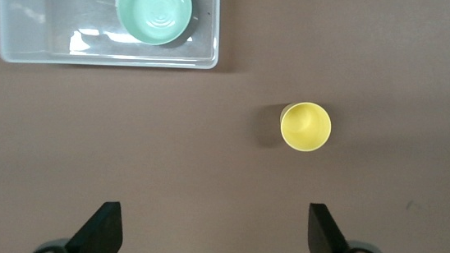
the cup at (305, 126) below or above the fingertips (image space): above
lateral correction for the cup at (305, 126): right
